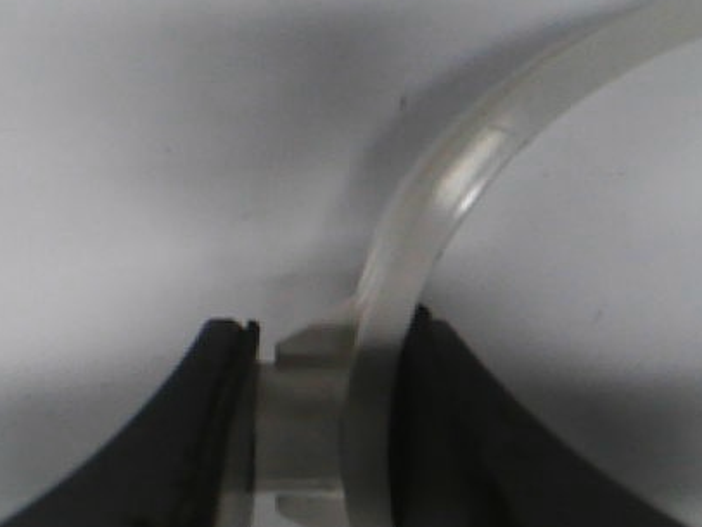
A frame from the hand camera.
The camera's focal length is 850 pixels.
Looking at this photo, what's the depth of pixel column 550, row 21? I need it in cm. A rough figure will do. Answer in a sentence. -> The camera is separated from pixel column 550, row 21 by 15 centimetres.
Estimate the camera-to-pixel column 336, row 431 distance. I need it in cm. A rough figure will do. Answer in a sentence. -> The range from the camera to pixel column 336, row 431 is 13 centimetres.
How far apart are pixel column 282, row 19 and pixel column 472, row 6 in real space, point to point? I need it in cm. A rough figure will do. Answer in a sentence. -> Measured in 3D, the distance from pixel column 282, row 19 to pixel column 472, row 6 is 3 centimetres.
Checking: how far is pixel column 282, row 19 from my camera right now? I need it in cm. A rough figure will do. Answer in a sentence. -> Relative to the camera, pixel column 282, row 19 sits at a depth of 14 centimetres.
